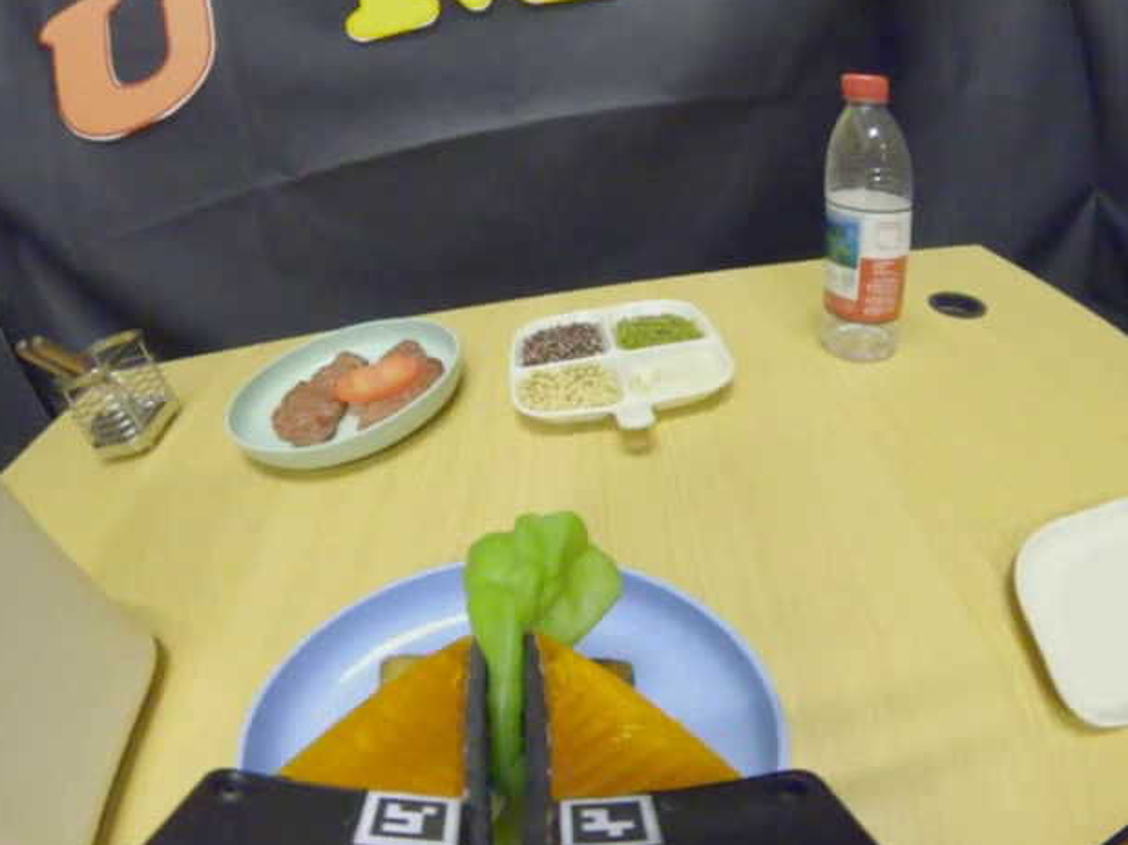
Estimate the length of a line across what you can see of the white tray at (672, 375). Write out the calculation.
Actual size ≈ 16.9 cm
Edge pixels: (507, 384), (729, 353)
Size in the image = √((729 - 507)² + (384 - 353)²) = 224 px
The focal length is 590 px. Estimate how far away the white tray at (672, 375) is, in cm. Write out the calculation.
Depth = focal length · actual size / size in the image = 590 · 16.9 / 224 = 44.5 cm
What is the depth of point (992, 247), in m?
0.676
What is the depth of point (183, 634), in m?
0.269
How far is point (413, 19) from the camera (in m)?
0.562
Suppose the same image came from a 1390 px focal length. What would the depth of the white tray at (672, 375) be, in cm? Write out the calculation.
Depth = focal length · actual size / size in the image = 1390 · 16.9 / 224 = 104.9 cm
